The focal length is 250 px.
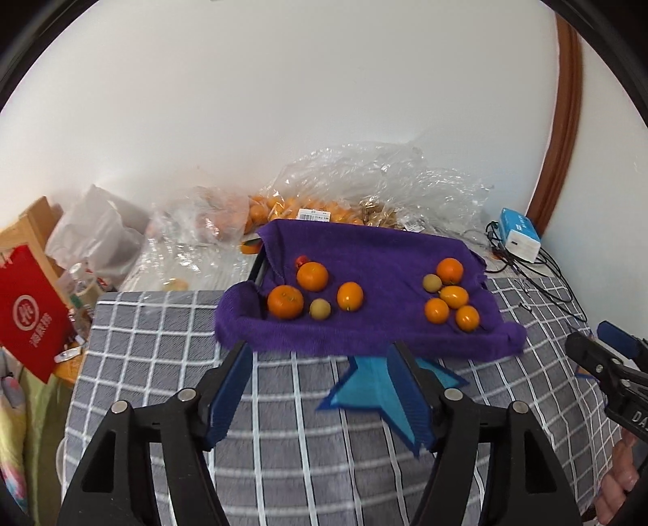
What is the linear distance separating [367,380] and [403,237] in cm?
24.2

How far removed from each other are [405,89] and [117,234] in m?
0.652

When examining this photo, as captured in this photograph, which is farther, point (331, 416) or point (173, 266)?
point (173, 266)

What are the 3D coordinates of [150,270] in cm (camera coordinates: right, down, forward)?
(-24.4, -1.5, 29.8)

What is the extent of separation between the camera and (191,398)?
0.227 ft

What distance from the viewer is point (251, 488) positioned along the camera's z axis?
15.1 centimetres

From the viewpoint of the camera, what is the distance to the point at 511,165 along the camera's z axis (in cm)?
43.6

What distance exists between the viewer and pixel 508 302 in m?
0.319

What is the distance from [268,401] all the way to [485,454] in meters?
0.236

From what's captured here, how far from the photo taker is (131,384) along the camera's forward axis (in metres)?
0.204

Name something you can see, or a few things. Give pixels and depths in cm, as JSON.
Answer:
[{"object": "purple towel", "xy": [376, 258], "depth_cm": 37.7}]

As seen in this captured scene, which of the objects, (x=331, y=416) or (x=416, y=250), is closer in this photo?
(x=331, y=416)

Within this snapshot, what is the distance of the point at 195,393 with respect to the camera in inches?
2.82

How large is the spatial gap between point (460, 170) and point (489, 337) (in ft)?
1.331

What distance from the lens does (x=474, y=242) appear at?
1.410 ft

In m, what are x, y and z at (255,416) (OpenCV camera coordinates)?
(-0.062, 0.128, 0.206)

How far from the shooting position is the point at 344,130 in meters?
0.410

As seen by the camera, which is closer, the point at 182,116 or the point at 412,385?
the point at 412,385
